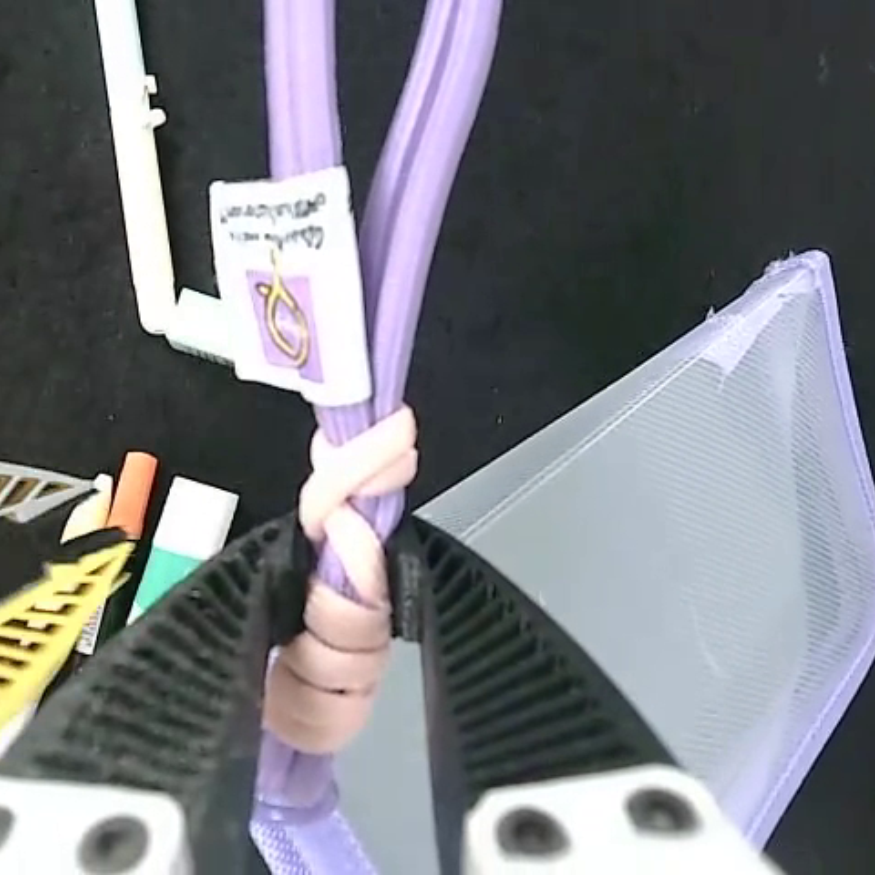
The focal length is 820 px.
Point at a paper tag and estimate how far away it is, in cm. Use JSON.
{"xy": [283, 236], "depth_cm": 10.1}
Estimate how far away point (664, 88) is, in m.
0.285
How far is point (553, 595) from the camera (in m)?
0.249
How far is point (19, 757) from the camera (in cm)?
8.0
